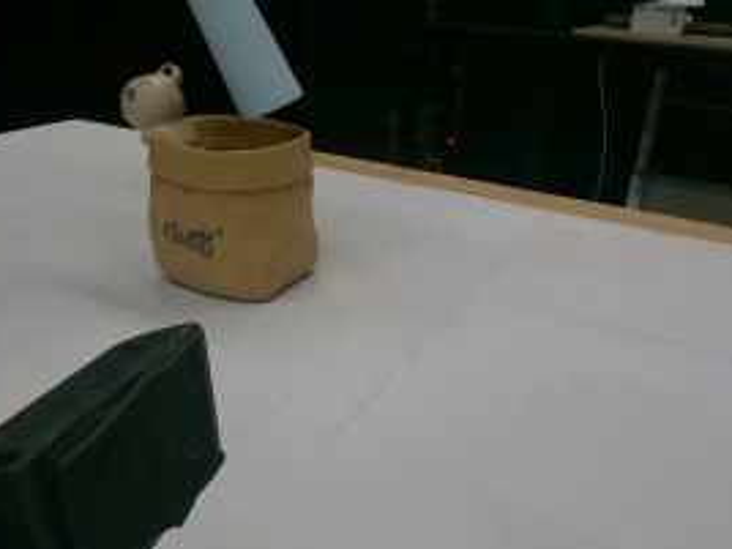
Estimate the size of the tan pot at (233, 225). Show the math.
Actual span ≈ 7.7 cm
Edges: (150, 210), (309, 205)
Span in pixels = √((309 − 150)² + (210 − 205)²) = 159 px
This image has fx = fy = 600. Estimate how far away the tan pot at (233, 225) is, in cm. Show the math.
Distance from the camera = focal length × actual span ÷ span in pixels = 600 × 7.7 ÷ 159 = 29.1 cm
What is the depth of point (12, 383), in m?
0.23
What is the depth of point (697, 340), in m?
0.29
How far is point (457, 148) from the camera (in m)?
2.00
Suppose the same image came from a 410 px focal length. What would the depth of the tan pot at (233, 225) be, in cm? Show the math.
Distance from the camera = focal length × actual span ÷ span in pixels = 410 × 7.7 ÷ 159 = 19.9 cm
